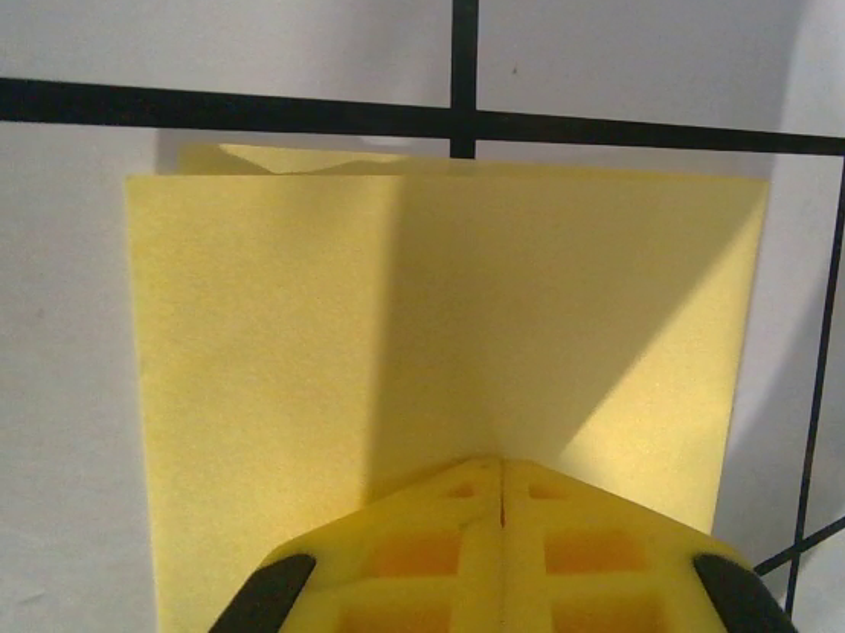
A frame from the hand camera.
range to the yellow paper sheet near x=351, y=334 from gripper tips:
3.7 cm
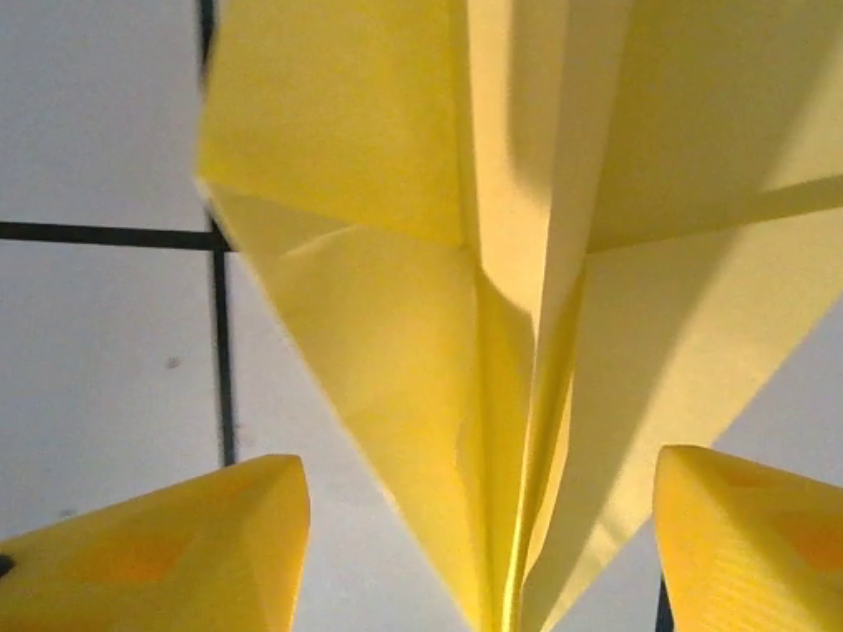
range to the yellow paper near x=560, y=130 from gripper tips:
5.8 cm
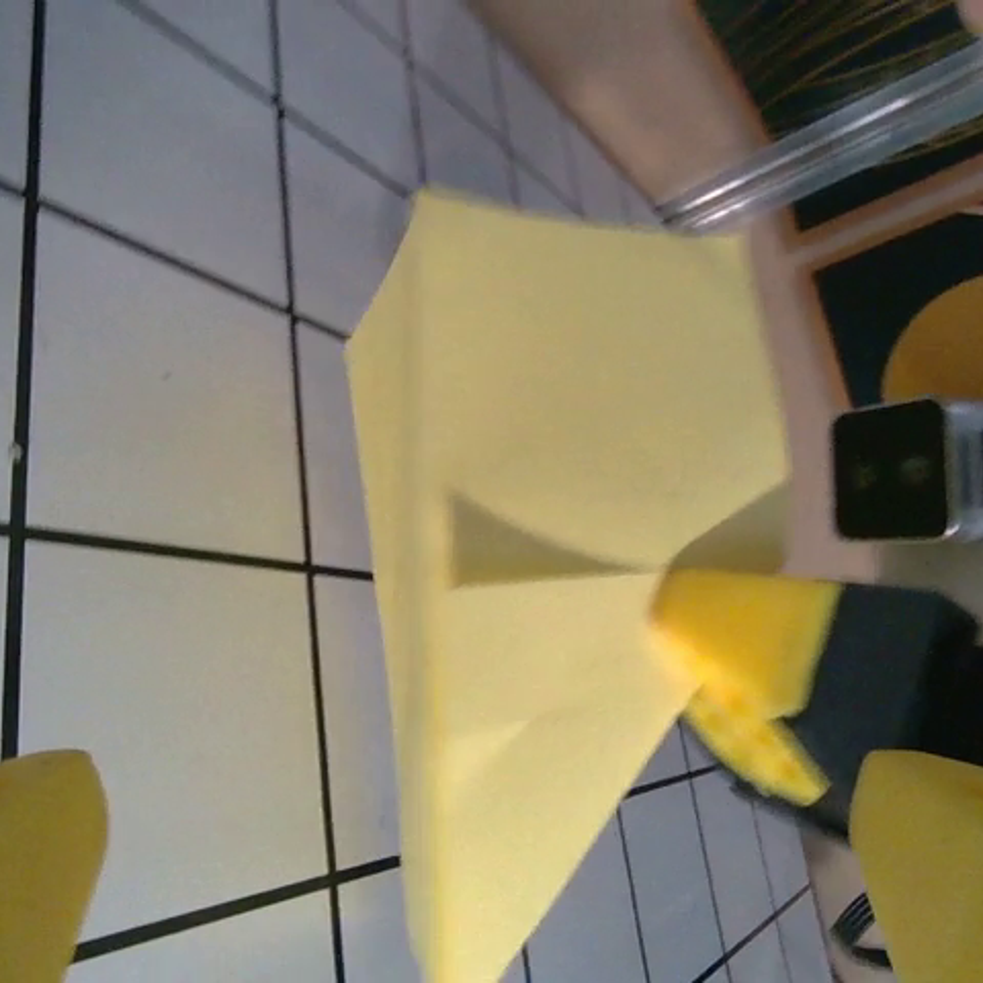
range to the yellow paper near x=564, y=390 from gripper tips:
12.1 cm
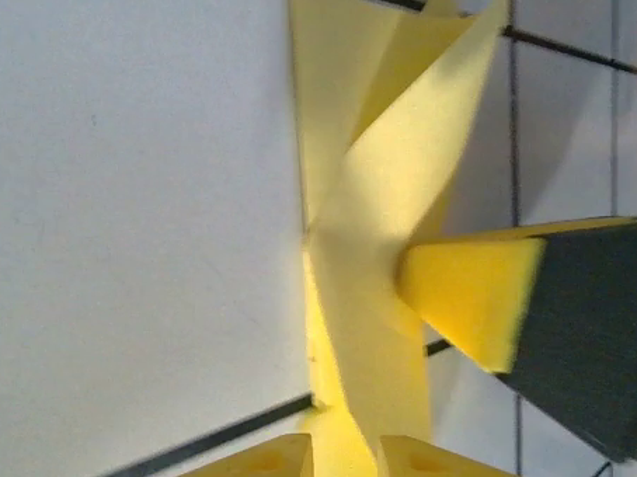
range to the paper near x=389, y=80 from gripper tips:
9.8 cm
